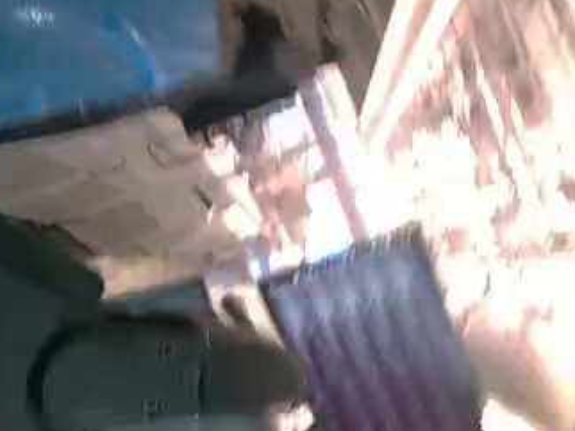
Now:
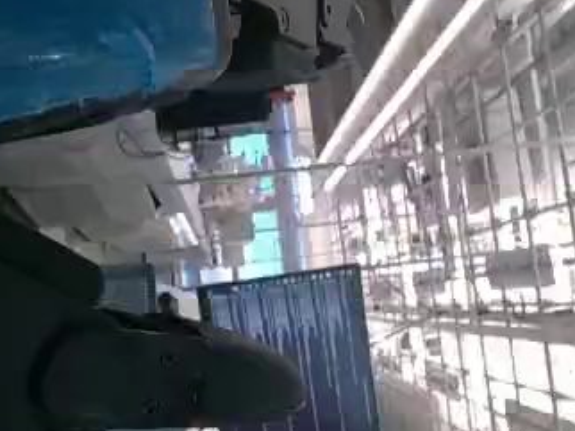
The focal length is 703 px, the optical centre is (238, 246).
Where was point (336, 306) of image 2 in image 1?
[404, 269]
